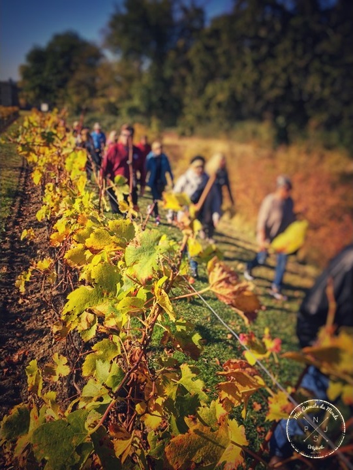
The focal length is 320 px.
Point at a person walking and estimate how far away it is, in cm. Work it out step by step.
Position in the image: (310, 337)
Endpoints: (278, 467), (347, 245)
Span in pixels = √((347 - 278)² + (467 - 245)²) = 232 px
True span ≈ 111.6 cm
Depth = focal length · true span / span in pixels = 320 · 111.6 / 232 = 153.9 cm
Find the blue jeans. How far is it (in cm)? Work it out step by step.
Position in the image: (295, 427)
Endpoints: (271, 456), (320, 372)
Span in pixels = √((320 - 271)² + (456 - 372)²) = 97 px
True span ≈ 60.1 cm
Depth = focal length · true span / span in pixels = 320 · 60.1 / 97 = 198.3 cm
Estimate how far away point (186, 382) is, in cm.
148.7
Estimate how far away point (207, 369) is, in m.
1.830
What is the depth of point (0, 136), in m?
2.153
